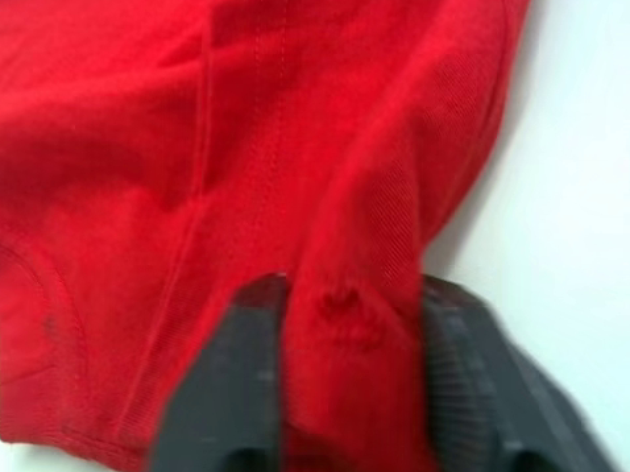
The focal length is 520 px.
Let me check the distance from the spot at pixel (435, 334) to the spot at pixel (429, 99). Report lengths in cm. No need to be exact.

4 centimeters or so.

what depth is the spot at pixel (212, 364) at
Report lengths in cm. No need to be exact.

Roughly 6 centimeters from the viewpoint.

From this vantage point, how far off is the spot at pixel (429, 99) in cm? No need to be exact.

Its depth is about 9 centimeters.

